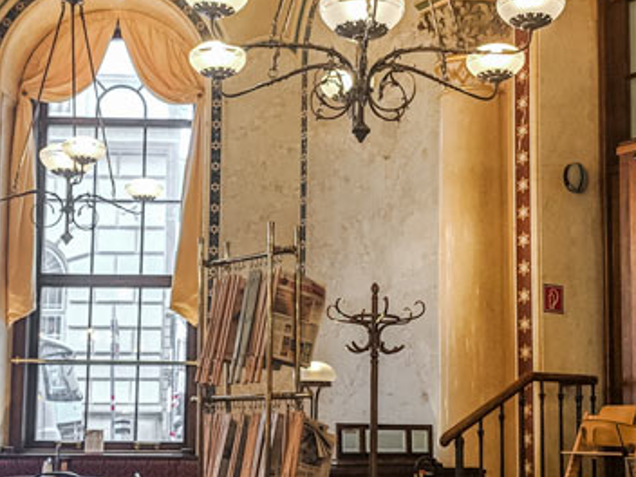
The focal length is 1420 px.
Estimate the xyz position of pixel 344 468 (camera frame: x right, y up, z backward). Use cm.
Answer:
(15, -136, -852)

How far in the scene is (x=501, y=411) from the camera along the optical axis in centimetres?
845

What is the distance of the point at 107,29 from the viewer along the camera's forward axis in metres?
12.9

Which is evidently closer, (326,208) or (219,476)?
(219,476)

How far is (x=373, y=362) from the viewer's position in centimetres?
872

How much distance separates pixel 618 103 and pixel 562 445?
7.16ft

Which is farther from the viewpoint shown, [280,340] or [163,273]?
[163,273]

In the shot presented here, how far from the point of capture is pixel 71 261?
42.4 ft

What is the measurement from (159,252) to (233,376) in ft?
24.3

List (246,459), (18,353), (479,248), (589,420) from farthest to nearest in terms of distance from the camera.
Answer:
(18,353)
(479,248)
(589,420)
(246,459)

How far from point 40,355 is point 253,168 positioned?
8.52ft

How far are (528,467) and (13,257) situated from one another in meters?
5.59

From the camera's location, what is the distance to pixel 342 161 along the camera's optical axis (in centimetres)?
1176

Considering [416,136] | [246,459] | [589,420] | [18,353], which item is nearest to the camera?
[246,459]

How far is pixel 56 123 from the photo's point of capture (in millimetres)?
13136

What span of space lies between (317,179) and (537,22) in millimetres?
5911

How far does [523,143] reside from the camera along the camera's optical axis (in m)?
9.02

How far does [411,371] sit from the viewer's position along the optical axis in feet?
34.6

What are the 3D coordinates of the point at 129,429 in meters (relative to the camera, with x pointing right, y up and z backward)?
(-1.69, -1.70, -12.72)

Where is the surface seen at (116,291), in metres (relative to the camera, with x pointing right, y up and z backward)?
(-1.84, -0.49, -12.93)

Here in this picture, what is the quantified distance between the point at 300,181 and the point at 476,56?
18.3ft

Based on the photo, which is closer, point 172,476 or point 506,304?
point 506,304

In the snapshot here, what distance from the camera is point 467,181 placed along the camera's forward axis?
901 centimetres
